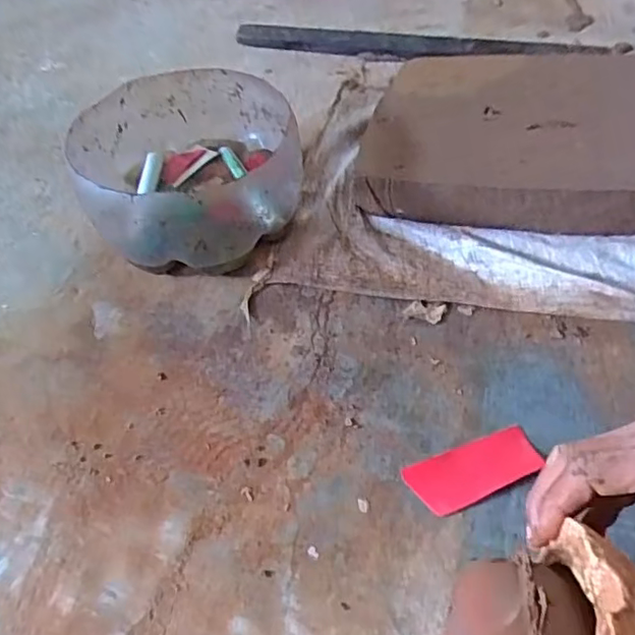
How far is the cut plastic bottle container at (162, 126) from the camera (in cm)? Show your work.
Endpoints: (68, 167), (303, 167)
Actual size ≈ 27.1 cm
Size in the image = 303 − 68 = 235 px
Focal length ≈ 590 px
Distance = focal length × actual size ÷ size in the image = 590 × 27.1 ÷ 235 = 68.0 cm
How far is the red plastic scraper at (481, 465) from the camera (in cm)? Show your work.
Endpoints: (416, 495), (537, 449)
Actual size ≈ 10.8 cm
Size in the image = √((537 − 416)² + (495 − 449)²) = 129 px
Distance = focal length × actual size ÷ size in the image = 590 × 10.8 ÷ 129 = 49.4 cm
